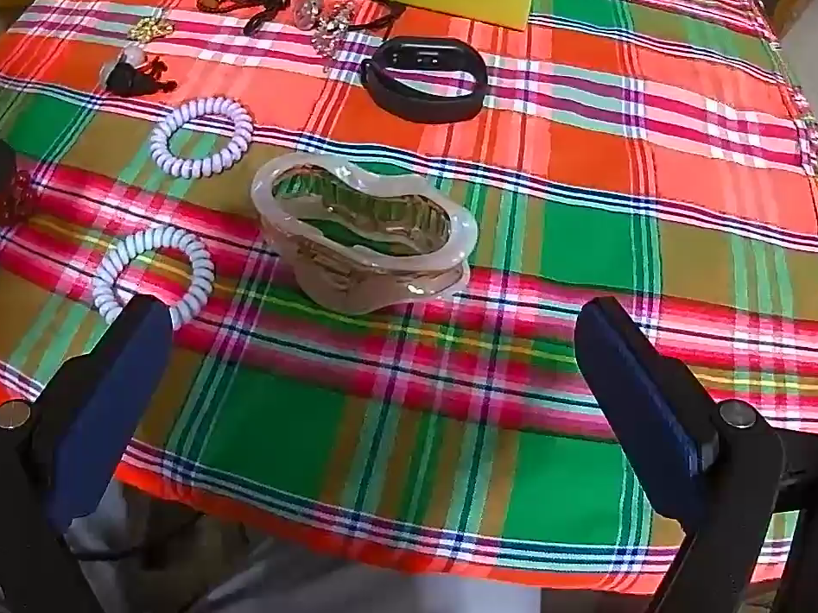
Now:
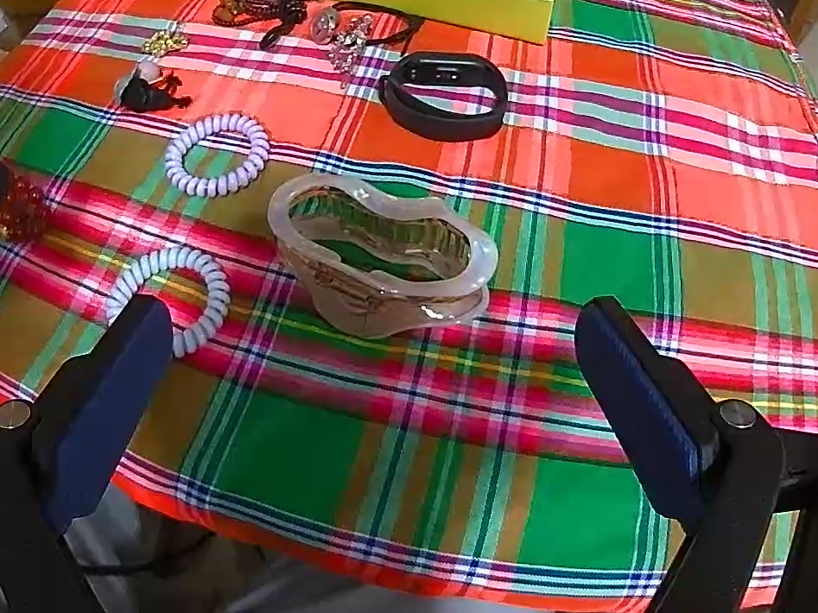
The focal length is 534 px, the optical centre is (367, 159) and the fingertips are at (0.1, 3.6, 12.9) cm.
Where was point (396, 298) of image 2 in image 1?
[378, 273]
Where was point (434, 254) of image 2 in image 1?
[415, 231]
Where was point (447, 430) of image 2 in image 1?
[429, 404]
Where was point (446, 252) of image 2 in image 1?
[427, 229]
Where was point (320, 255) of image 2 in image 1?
[304, 231]
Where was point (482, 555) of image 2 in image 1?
[467, 529]
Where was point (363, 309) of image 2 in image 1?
[345, 285]
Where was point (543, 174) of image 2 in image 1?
[523, 155]
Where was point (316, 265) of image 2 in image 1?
[299, 241]
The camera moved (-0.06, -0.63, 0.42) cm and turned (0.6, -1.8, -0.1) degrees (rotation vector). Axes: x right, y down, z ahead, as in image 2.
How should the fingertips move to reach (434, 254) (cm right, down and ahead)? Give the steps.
Same point in image 1: (415, 231)
Lens distortion: small
Without the rotation = (415, 231) rotated by (-0.6, 1.8, 0.1) degrees = (432, 237)
Shift in y = 237 - 254 = -17 px
Pixels from centre = 237 - 159 = 78 px
Depth = (focal length × move down - pixels from centre × move ahead) / shift = (534 × (-0.63) - 78 × 0.42) / (-17) = (-336.42 - 32.76) / (-17) = -369.18 / (-17) = 21.7 cm
Right of the camera = (x - centre x) × depth / focal length = (434 - 367) × 21.7 / 534 = 2.7 cm
Down from the camera = (y - centre y) × depth / focal length = (254 - 159) × 21.7 / 534 = 3.9 cm
Offset = (right, down, depth) - fingertips = (2.7, 3.9, 21.7) - (0.1, 3.6, 12.9) = (2.6, 0.3, 8.8) cm
Between the fingers? no
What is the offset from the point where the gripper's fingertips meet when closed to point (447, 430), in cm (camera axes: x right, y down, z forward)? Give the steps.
Same point in image 1: (429, 404)
Lens distortion: too large to triangulate
Depth by eye ≈ 17.5 cm
Right of the camera ≈ 2.9 cm
Down from the camera ≈ 9.9 cm
Offset = (right, down, depth) - fingertips = (2.9, 9.9, 17.5) - (0.1, 3.6, 12.9) = (2.8, 6.3, 4.6) cm
Between the fingers? no
